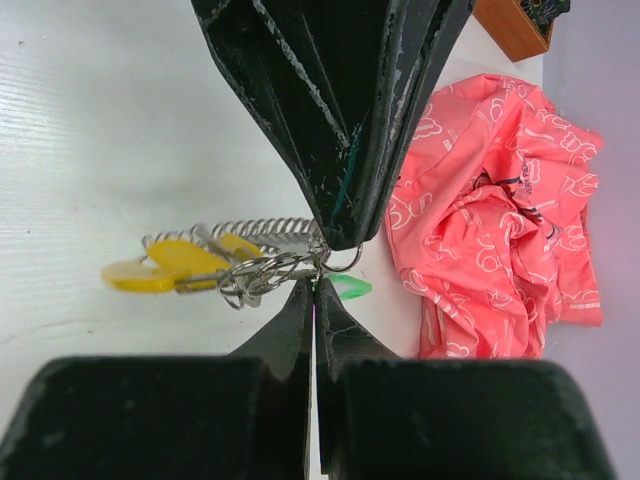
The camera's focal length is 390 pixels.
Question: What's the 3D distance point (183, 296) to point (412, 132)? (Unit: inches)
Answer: Estimated: 9.0 in.

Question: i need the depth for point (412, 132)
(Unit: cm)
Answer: I'd estimate 11.2 cm.

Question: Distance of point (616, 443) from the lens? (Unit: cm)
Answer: The camera is 57.5 cm from point (616, 443).

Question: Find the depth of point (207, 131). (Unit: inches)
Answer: 11.5 in from the camera.

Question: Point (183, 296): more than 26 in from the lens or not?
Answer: no

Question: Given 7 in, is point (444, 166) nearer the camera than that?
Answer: no

